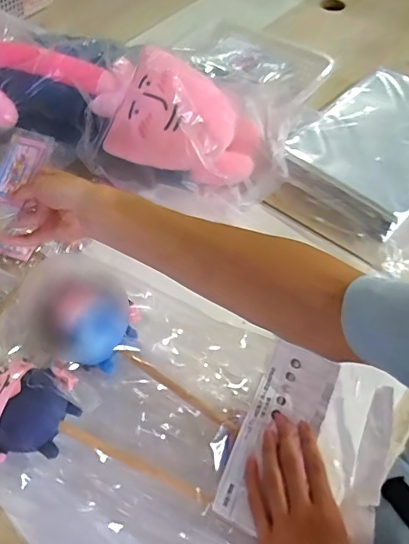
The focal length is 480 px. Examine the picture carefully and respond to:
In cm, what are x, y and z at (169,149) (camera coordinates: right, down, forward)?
(-4.9, -17.2, 64.6)

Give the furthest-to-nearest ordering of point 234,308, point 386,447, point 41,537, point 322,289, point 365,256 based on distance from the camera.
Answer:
1. point 365,256
2. point 386,447
3. point 41,537
4. point 234,308
5. point 322,289

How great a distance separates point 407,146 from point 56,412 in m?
0.602

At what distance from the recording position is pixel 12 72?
0.665 m

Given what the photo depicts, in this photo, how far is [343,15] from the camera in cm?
106.1

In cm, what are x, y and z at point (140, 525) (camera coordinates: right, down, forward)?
(-6.4, 23.8, 48.8)

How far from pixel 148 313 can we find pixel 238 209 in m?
0.190

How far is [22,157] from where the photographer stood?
55.8 cm

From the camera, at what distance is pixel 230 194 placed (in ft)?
2.154

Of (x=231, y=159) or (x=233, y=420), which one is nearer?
(x=233, y=420)

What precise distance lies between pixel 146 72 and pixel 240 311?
37.4 centimetres

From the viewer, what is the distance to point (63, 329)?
0.542 metres

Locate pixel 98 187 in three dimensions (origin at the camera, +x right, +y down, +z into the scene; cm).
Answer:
(-11.2, -8.9, 48.7)

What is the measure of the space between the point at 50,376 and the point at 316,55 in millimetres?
693

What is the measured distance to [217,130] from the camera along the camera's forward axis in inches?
25.05

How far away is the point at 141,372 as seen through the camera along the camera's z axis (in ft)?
1.805

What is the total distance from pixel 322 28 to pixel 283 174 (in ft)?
1.916

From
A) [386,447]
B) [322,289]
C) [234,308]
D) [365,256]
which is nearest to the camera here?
[322,289]

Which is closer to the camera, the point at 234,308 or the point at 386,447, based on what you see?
the point at 234,308

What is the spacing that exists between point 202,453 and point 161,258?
0.206 meters

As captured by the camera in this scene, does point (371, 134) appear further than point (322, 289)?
Yes

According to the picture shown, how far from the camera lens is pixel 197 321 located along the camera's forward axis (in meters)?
0.619

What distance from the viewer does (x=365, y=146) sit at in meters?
0.719
